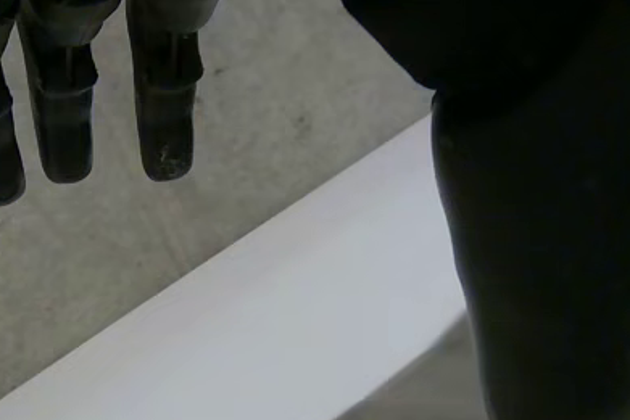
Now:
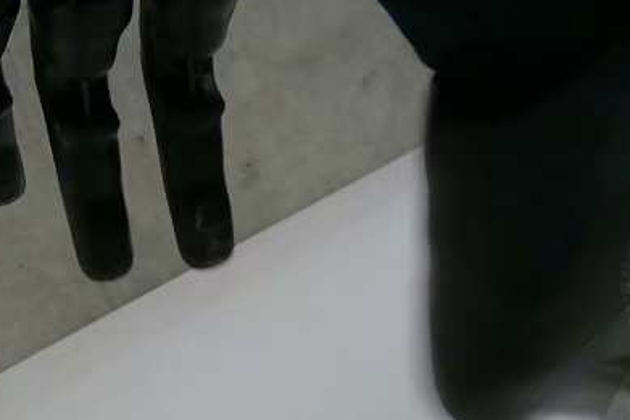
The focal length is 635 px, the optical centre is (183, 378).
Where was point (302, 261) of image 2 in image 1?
[373, 208]
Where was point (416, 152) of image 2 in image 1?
hidden
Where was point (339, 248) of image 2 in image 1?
[409, 192]
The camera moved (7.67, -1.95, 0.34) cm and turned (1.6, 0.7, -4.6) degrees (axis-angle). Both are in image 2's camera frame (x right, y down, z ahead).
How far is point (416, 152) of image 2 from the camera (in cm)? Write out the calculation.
Same point in image 1: hidden, so can't triangulate
Depth: about 83.0 cm
